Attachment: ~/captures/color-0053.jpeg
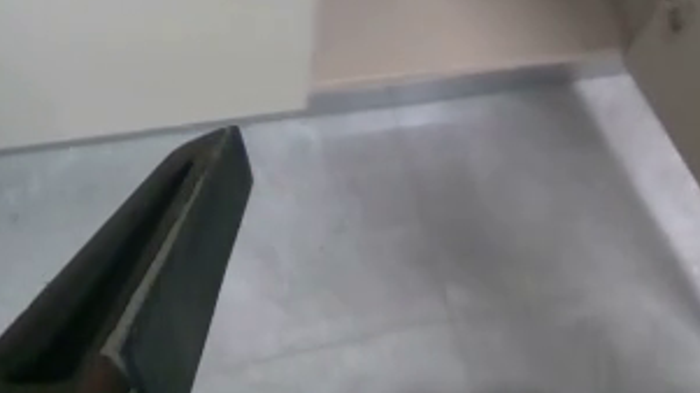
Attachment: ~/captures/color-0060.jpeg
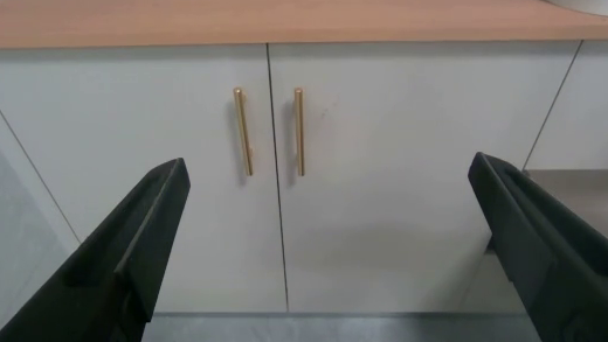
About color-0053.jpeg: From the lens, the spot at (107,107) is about 65.6 cm away.
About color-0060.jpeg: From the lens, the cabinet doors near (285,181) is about 59.8 cm away.
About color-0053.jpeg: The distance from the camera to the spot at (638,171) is 88.7 cm.
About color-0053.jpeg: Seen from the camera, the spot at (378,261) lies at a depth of 81.1 cm.
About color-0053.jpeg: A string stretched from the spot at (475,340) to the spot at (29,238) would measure 44.5 cm.
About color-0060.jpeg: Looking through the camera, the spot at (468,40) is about 45.2 cm away.
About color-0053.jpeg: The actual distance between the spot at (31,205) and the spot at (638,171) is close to 66.2 cm.
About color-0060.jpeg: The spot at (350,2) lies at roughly 49.0 cm from the camera.
